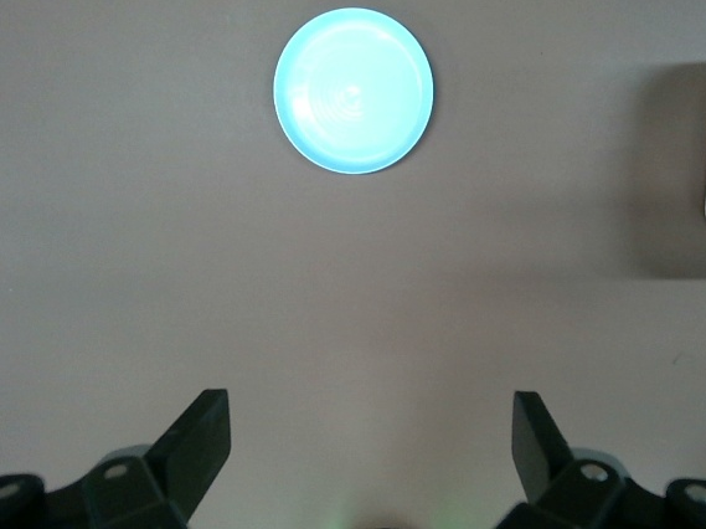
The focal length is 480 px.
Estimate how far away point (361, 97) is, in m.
0.56
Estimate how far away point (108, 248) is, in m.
0.62
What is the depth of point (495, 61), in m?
0.56
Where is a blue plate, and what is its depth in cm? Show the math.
Pixel: (354, 76)
Edges: (353, 9), (353, 173)
Span in pixels = 173 - 9 = 164 px
True span ≈ 18.4 cm
Depth = focal length · true span / span in pixels = 480 · 18.4 / 164 = 53.9 cm
